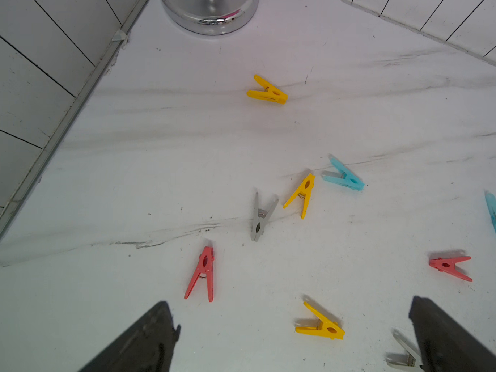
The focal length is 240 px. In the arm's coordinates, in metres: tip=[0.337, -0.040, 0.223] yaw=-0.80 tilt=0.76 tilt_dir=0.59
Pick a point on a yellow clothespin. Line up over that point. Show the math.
Yellow clothespin: pixel (323, 324)
Spot straight below the gripper: (256, 265)
Error right in the picture ≈ 0.079 m
Error up in the picture ≈ -0.061 m
Picture right, in the arm's axes = (cos(yaw), sin(yaw)) = (cos(-0.80), sin(-0.80)) = (0.697, -0.717)
Picture up, in the arm's axes = (-sin(yaw), cos(yaw)) = (0.717, 0.697)
Move = error right · picture right + error up · picture up = 0.079 · (0.697, -0.717) + (-0.061) · (0.717, 0.697) = (0.011, -0.099) m
Goal = tip + move = (0.337, -0.040) + (0.011, -0.099) = (0.348, -0.139) m
Length of the move = √(0.011² + (-0.099)²) = 0.100 m
Already lined up (within 0.02 m)? 0.100 ≥ 0.02, so no
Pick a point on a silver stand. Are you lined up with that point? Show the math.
Silver stand: pixel (207, 10)
Spot straight below the gripper: (256, 265)
Error right in the picture ≈ -0.079 m
Error up in the picture ≈ 0.332 m
Picture right, in the arm's axes = (cos(yaw), sin(yaw)) = (cos(-0.80), sin(-0.80)) = (0.697, -0.717)
Picture up, in the arm's axes = (-sin(yaw), cos(yaw)) = (0.717, 0.697)
Move = error right · picture right + error up · picture up = -0.079 · (0.697, -0.717) + 0.332 · (0.717, 0.697) = (0.183, 0.288) m
Goal = tip + move = (0.337, -0.040) + (0.183, 0.288) = (0.520, 0.248) m
Length of the move = √(0.183² + 0.288²) = 0.341 m
Lined up (within 0.02 m)? 0.341 ≥ 0.02, so no
